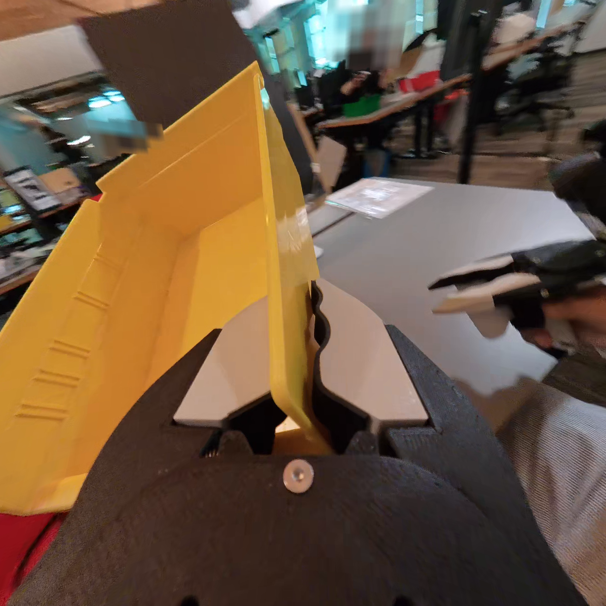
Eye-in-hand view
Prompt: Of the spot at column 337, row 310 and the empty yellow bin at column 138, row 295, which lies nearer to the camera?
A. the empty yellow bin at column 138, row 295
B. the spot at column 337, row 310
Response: B

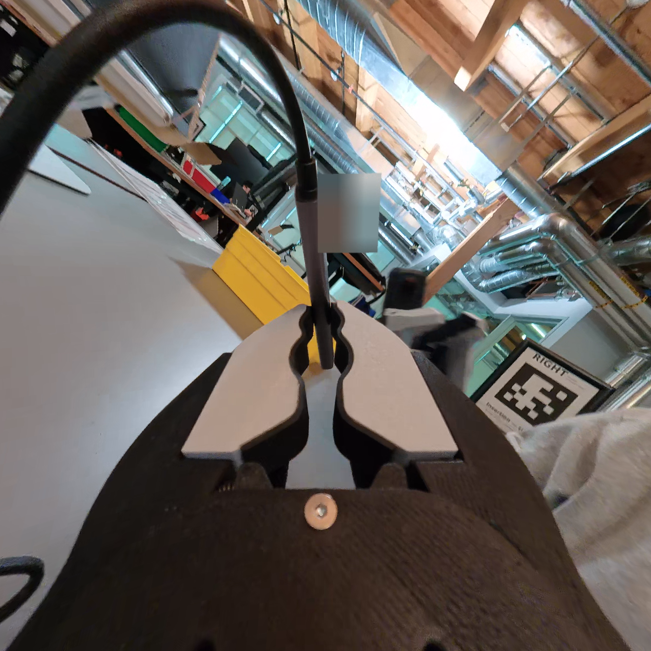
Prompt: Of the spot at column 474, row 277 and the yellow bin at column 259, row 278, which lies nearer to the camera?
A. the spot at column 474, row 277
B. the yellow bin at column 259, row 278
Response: B

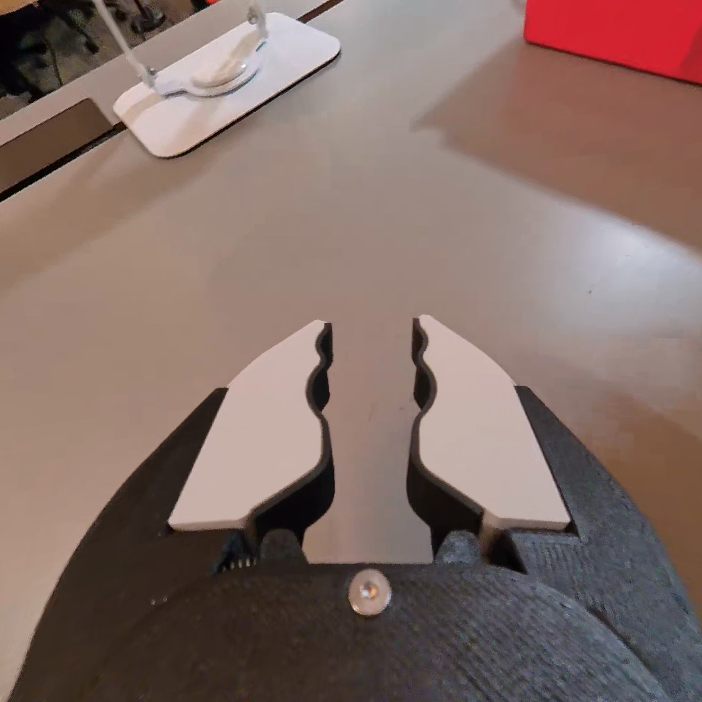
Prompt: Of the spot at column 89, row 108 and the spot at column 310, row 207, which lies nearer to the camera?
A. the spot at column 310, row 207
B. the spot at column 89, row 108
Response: A

